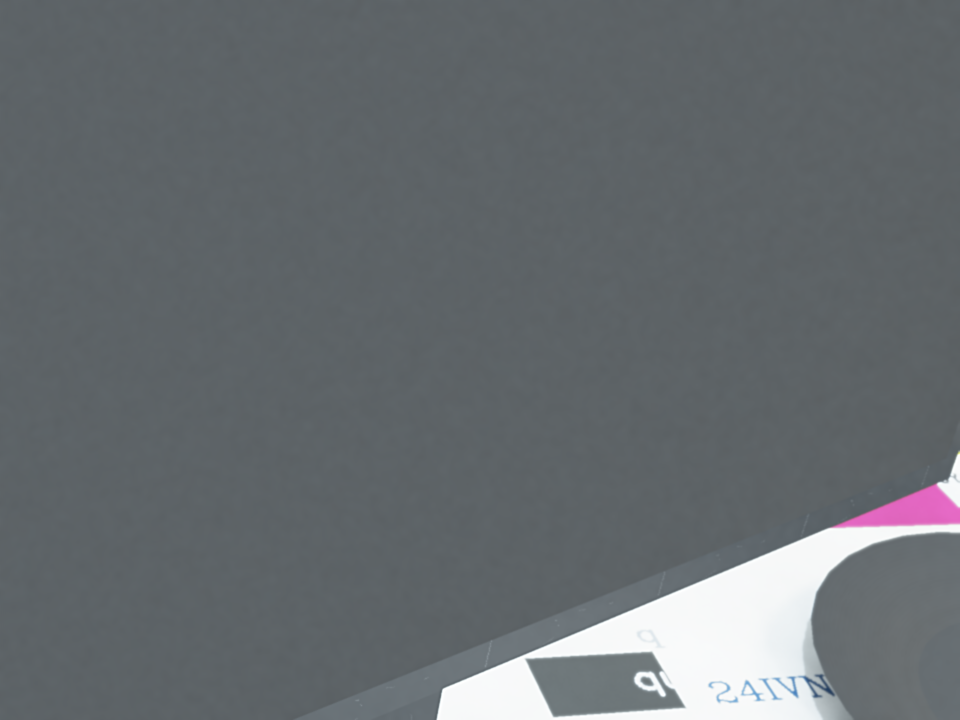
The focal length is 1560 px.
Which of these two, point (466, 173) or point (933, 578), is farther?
point (933, 578)

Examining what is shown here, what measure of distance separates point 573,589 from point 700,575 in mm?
59

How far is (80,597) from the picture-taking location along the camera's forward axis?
0.998 feet

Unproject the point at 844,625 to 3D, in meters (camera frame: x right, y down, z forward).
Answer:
(0.163, 0.119, 0.698)

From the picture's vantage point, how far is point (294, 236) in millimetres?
299

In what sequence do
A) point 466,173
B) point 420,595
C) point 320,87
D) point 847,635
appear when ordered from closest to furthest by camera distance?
point 320,87, point 466,173, point 420,595, point 847,635

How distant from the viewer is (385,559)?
1.185ft

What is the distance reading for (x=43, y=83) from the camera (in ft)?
0.82

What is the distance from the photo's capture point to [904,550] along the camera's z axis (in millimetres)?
762

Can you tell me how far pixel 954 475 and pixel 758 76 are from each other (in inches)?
21.95

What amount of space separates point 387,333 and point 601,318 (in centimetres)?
6.7

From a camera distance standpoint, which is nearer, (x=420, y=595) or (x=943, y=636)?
(x=420, y=595)

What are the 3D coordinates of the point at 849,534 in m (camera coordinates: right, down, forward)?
(0.189, 0.089, 0.799)

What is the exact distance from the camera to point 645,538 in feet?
1.42

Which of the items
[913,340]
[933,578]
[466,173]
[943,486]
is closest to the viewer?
[466,173]

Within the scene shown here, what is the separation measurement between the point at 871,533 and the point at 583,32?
21.02 inches

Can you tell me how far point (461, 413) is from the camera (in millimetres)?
356

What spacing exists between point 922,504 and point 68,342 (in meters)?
0.65

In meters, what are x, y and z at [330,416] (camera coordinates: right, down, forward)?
(-0.031, 0.012, 0.328)

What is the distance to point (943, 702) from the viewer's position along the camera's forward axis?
2.222 ft

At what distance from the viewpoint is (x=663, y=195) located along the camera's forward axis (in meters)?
0.37

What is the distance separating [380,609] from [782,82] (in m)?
0.16

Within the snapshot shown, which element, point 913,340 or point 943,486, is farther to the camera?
point 943,486
